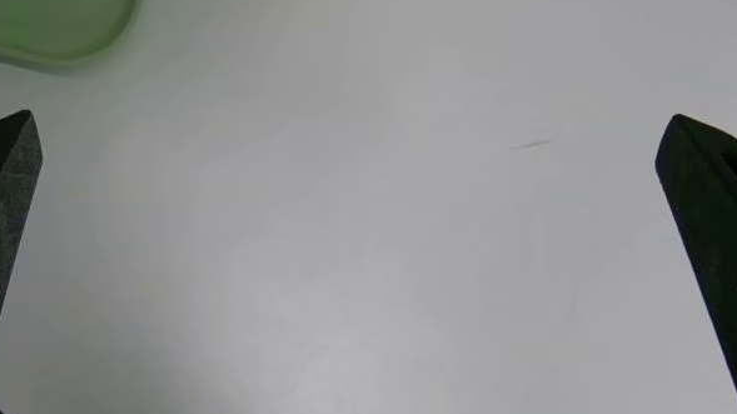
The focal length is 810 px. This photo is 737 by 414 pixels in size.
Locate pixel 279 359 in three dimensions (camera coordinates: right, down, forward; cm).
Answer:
(-4.3, 7.2, 38.3)

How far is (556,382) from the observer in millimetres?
418

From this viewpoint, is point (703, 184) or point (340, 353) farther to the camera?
point (340, 353)

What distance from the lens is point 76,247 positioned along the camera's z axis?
0.357 metres

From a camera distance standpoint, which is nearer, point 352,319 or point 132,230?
point 132,230

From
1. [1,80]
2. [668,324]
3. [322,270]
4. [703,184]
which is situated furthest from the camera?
[668,324]

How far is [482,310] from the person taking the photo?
0.407m

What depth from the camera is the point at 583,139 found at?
1.359ft

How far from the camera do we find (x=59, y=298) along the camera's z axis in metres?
0.357

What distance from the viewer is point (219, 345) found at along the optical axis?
37.6 centimetres

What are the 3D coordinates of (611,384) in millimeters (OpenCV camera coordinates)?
(120, 89, 426)

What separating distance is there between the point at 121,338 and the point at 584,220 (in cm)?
23.1

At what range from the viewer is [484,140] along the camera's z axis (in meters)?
0.401

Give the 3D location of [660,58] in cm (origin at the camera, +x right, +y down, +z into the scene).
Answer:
(14.4, -7.5, 42.2)

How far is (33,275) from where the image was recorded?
0.353m

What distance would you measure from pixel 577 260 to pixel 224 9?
0.693 ft

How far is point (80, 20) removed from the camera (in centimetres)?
34.9

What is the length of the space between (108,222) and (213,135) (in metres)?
0.062

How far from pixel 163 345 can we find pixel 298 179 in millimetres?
99

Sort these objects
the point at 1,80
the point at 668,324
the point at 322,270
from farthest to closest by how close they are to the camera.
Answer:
the point at 668,324, the point at 322,270, the point at 1,80

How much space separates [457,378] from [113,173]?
0.192m

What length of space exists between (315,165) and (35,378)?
0.529 feet
